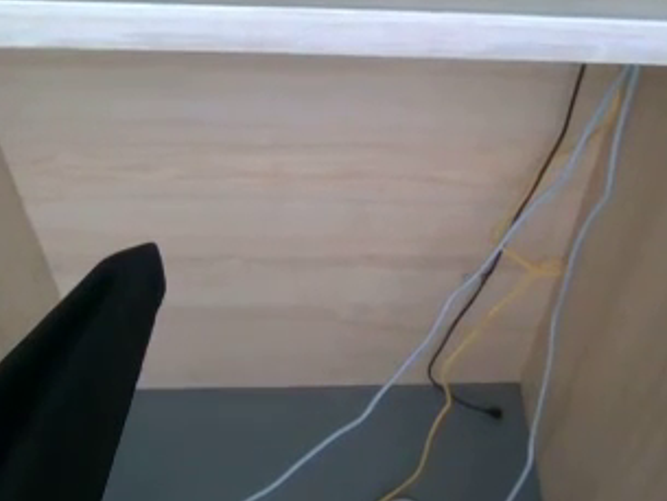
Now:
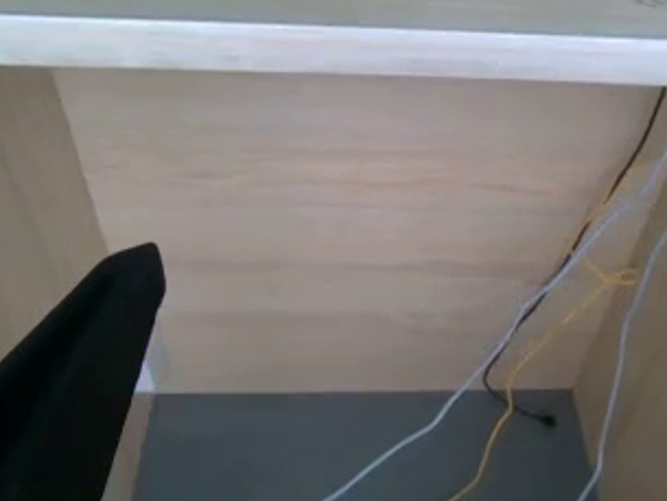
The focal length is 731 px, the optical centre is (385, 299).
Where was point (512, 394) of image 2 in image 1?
[450, 388]
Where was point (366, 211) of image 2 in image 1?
[294, 203]
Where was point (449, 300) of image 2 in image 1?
[386, 293]
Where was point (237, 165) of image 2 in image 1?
[160, 158]
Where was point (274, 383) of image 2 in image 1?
[220, 378]
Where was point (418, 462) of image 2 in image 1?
[361, 455]
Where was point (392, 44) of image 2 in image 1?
[150, 18]
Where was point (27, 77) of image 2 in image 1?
out of view
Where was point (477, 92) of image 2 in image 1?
[394, 84]
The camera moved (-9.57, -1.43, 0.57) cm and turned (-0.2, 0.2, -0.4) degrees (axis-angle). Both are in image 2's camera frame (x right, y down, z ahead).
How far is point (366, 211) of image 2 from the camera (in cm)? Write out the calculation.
Match in image 1: (294, 203)
Lens distortion: small
Without the rotation = (294, 203) rotated by (0.2, -0.2, 0.4) degrees = (292, 200)
Parallax in x = 292 - 366 = -74 px
Pixels from centre = 292 - 385 = -93 px
Depth = (focal length × move right - pixels from centre × move ahead) / parallax = (731 × (-9.57) - (-93) × 0.57) / (-74) = (-6995.67 - (-53.01)) / (-74) = -6942.66 / (-74) = 93.8 cm
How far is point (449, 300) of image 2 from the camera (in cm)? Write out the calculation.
Match in image 1: (386, 293)
Lens distortion: small
Without the rotation = (386, 293) rotated by (0.2, -0.2, 0.4) degrees = (383, 290)
Parallax in x = 383 - 449 = -66 px
Pixels from centre = 383 - 385 = -2 px
Depth = (focal length × move right - pixels from centre × move ahead) / parallax = (731 × (-9.57) - (-2) × 0.57) / (-66) = (-6995.67 - (-1.14)) / (-66) = -6994.53 / (-66) = 106.0 cm
